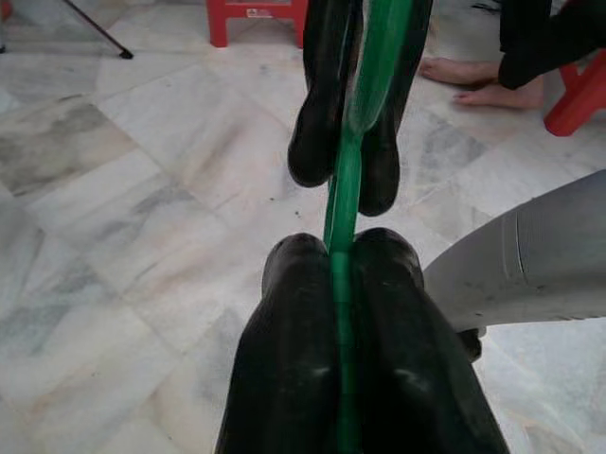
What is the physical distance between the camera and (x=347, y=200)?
8.9cm

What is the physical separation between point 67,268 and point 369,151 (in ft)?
3.127

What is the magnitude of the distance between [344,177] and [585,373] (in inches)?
36.66

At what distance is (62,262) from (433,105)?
3.458 ft

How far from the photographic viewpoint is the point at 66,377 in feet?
2.490

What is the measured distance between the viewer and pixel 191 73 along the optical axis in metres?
1.160

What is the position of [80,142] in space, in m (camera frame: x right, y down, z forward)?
(-0.614, -0.222, 1.029)

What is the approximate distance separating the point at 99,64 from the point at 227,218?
2.308ft

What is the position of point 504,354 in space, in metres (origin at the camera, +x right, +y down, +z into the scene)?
(0.400, 0.265, 0.784)

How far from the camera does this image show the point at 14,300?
2.733 feet

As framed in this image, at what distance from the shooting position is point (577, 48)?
84.6cm

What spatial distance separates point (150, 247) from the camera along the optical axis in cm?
88.6

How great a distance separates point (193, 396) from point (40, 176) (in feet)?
2.275

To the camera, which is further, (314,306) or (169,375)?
(169,375)

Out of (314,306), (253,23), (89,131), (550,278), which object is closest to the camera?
(314,306)

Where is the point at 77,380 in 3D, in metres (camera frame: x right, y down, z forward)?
(-0.458, 0.310, 0.757)

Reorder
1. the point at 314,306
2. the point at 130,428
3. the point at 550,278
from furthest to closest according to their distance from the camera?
the point at 130,428 > the point at 550,278 > the point at 314,306

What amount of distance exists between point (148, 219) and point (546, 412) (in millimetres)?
939

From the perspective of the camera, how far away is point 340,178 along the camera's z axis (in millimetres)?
90

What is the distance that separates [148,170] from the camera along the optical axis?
0.986 m

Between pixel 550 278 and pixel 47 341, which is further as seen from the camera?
pixel 47 341

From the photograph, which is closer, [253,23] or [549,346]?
[549,346]

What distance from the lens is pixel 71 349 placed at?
0.785 metres
